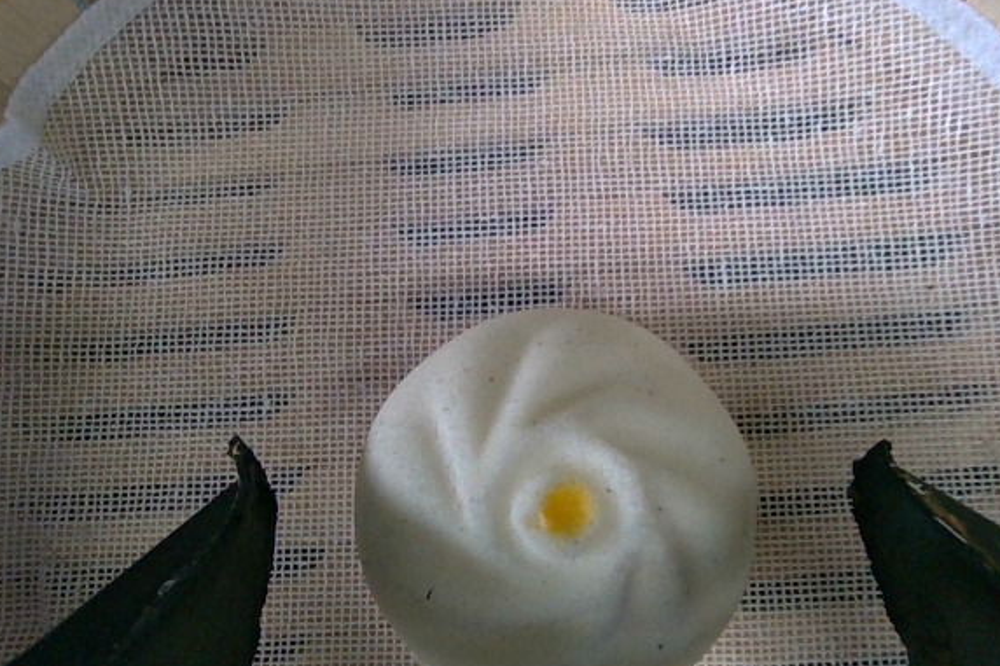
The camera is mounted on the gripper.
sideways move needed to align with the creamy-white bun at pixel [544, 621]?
Left 0.1 in
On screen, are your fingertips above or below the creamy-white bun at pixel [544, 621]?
Above
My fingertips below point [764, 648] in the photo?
No
